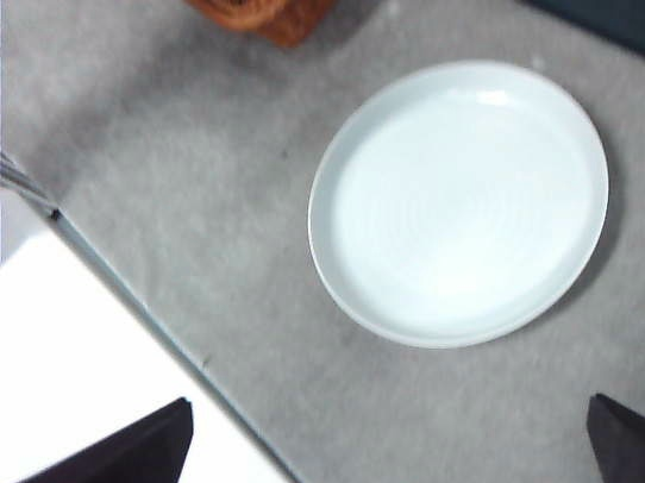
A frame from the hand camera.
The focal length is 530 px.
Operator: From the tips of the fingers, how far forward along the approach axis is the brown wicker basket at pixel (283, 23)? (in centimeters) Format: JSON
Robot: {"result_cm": 33.7}
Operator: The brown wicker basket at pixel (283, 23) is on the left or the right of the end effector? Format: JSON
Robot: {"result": "left"}
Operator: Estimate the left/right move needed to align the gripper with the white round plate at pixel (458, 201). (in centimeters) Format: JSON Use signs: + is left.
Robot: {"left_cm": -4.3}
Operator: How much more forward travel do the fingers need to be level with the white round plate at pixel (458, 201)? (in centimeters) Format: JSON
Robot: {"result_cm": 23.4}
